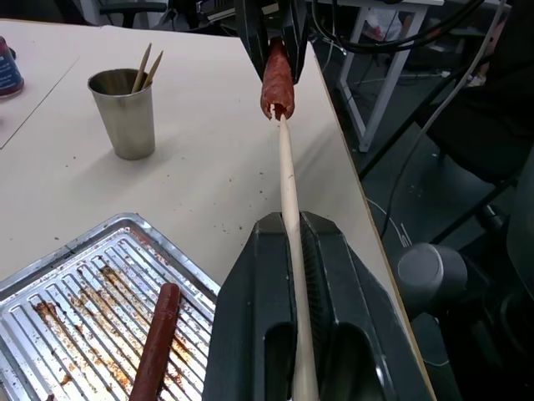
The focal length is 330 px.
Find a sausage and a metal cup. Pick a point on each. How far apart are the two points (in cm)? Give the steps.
Sausage: at (277, 77), depth ≈ 16.6 cm
Metal cup: at (123, 113), depth ≈ 33.8 cm
Difference across the image ≈ 15.4 cm
Depth difference = 33.8 − 16.6 = 17.2 cm
Straight-line distance = √(difference across the image² + depth difference²) = √(15.4² + 17.2²) = 23.1 cm
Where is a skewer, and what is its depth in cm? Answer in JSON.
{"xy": [287, 167], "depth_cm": 11.4}
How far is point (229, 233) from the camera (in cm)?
30.9
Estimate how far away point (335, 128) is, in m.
0.467
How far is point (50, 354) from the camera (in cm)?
21.4
